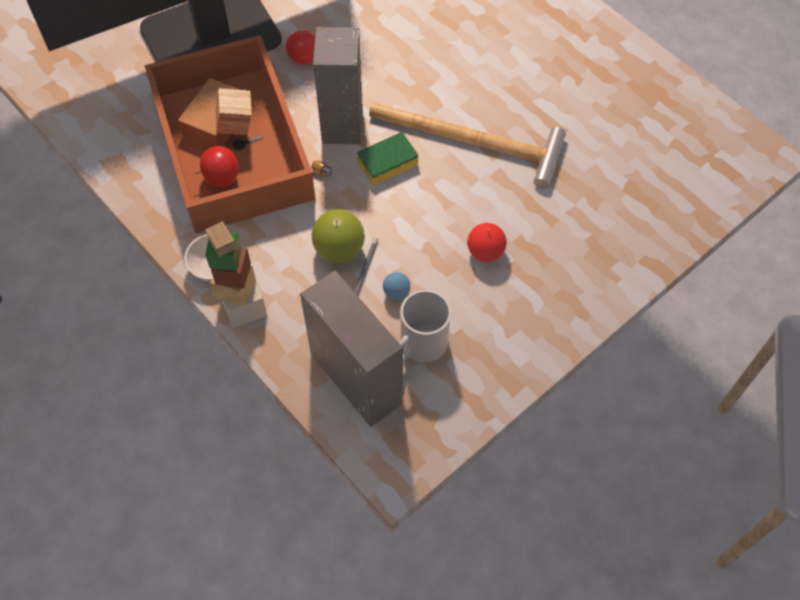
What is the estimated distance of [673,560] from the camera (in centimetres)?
224.9

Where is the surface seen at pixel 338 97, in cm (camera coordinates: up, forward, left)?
(31.8, 154.9, 9.6)

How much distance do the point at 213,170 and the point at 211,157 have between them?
0.069 ft

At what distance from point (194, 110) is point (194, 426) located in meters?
1.001

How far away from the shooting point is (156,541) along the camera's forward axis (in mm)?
2266

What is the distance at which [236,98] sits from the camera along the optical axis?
1.588m

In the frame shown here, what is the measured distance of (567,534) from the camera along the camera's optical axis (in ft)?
7.469

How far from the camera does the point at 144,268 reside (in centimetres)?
260.9

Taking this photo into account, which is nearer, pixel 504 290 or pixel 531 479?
pixel 504 290

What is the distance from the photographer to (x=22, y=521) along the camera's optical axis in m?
2.287

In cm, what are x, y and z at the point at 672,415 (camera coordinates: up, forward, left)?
(-28.3, 241.7, -66.7)

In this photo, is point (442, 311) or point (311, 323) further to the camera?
point (442, 311)

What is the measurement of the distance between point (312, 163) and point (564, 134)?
420 mm

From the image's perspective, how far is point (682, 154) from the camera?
64.86 inches

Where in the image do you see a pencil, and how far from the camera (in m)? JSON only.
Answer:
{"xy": [366, 265], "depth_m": 1.535}

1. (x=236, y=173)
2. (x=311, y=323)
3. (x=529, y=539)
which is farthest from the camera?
(x=529, y=539)

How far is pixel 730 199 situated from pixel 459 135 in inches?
17.83

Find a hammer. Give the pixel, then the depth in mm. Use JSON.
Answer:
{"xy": [482, 139], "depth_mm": 1632}

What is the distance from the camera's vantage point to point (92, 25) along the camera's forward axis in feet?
5.323
